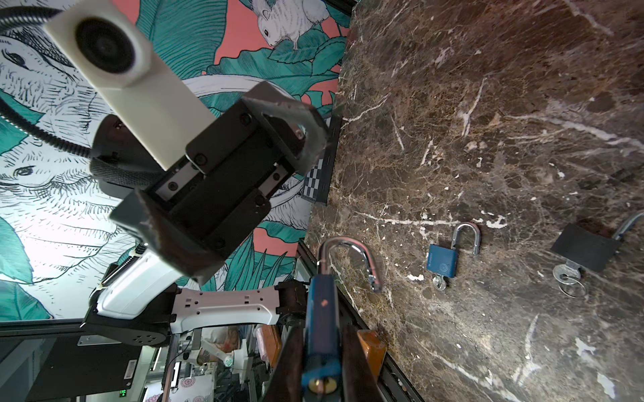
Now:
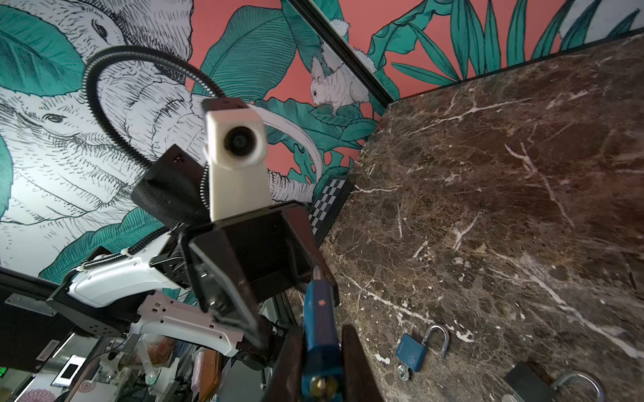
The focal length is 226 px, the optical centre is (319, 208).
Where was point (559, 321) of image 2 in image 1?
[611, 160]
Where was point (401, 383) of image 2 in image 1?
[440, 293]
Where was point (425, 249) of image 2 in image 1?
[431, 150]
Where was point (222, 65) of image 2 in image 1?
[155, 43]
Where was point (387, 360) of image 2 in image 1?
[421, 276]
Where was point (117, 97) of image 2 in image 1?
[69, 124]
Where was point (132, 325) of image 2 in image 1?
[171, 325]
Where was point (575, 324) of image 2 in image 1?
[633, 156]
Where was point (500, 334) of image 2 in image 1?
[537, 205]
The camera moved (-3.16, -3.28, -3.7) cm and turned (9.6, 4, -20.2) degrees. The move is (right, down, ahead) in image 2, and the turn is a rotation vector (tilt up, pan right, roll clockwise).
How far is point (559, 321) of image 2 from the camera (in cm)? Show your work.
Same point in image 1: (611, 160)
Lens distortion: small, but non-square pixels can throw off triangulation
Depth by eye: about 23.9 cm
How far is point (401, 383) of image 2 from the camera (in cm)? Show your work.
Same point in image 1: (440, 293)
Lens distortion: small, but non-square pixels can throw off triangulation
Depth by eye: about 33.2 cm
